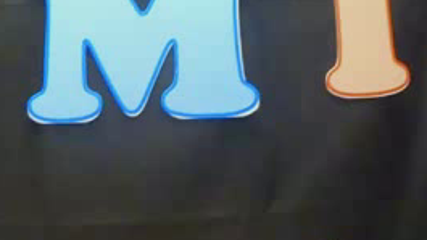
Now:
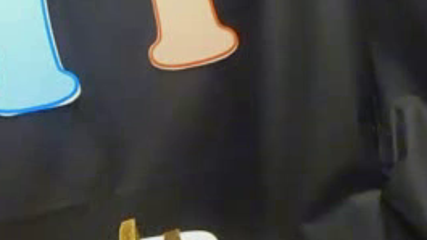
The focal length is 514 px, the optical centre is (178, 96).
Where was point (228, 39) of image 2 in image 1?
[401, 75]
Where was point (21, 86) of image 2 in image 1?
[200, 90]
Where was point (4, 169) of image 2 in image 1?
[161, 171]
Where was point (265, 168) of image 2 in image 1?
[406, 204]
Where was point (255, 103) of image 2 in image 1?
[410, 142]
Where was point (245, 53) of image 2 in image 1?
[412, 92]
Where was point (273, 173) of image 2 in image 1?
[413, 210]
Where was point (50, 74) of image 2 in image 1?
[231, 84]
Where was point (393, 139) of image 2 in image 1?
out of view
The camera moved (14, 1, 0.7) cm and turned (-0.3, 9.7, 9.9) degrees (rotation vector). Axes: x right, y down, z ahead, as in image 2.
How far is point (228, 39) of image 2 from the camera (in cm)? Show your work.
Match in image 1: (401, 75)
Lens distortion: too large to triangulate
Estimated depth ≈ 87.9 cm
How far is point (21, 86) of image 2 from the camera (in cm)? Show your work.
Match in image 1: (200, 90)
Lens distortion: too large to triangulate
Estimated depth ≈ 76.4 cm
